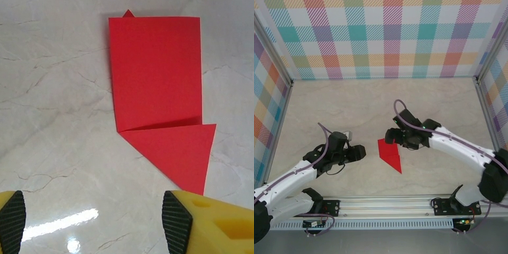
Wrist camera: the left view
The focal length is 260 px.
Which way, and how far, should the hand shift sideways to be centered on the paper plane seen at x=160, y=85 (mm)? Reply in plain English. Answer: 65 mm to the right or so.
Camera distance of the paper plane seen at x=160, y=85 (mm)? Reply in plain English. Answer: The depth is 243 mm.
